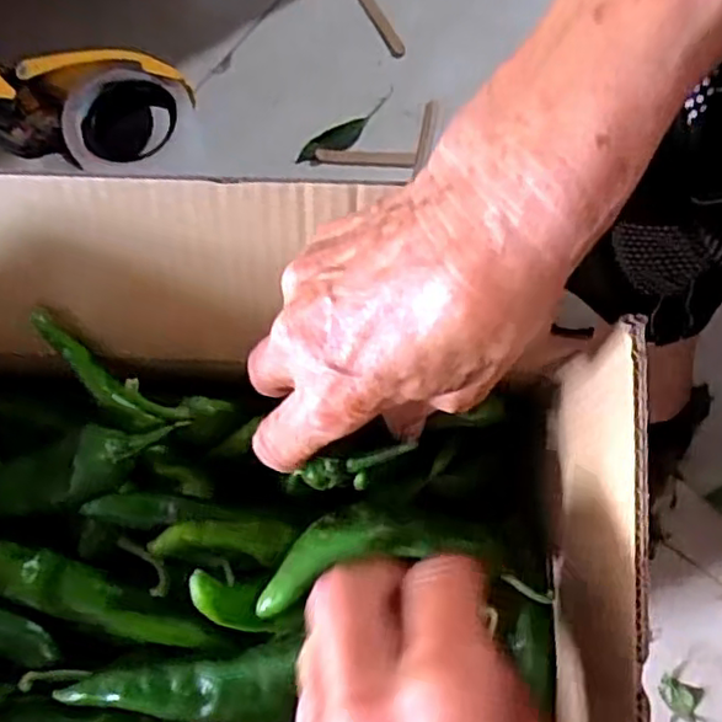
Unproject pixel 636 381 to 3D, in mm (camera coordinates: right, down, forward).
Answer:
(88, 7, 241)

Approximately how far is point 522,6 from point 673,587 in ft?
1.961

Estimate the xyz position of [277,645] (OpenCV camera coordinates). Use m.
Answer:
(-0.033, 0.113, 0.299)

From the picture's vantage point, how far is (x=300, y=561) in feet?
0.914

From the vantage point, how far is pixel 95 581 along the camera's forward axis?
319 millimetres

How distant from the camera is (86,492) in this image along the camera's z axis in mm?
307

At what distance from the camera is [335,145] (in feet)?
2.389

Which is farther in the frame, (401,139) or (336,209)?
(401,139)

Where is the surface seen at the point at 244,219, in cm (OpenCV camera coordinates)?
(-4.5, -5.4, 28.8)

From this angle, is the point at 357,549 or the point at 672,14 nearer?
the point at 672,14

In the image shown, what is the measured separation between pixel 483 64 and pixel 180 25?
352 mm

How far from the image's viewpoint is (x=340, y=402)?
0.239m

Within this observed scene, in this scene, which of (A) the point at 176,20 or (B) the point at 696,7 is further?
(A) the point at 176,20

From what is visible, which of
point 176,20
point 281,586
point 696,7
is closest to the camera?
point 696,7

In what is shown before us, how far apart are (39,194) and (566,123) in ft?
0.632

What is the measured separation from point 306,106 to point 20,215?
50.3cm

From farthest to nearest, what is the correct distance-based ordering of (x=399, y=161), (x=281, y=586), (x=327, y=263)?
1. (x=399, y=161)
2. (x=281, y=586)
3. (x=327, y=263)

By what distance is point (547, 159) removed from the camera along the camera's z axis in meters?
0.208

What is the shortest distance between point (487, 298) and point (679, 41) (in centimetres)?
8.3

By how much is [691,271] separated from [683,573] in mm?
327

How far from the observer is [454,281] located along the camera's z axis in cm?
21.7

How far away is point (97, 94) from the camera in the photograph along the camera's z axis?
1.955ft

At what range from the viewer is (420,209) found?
0.229m
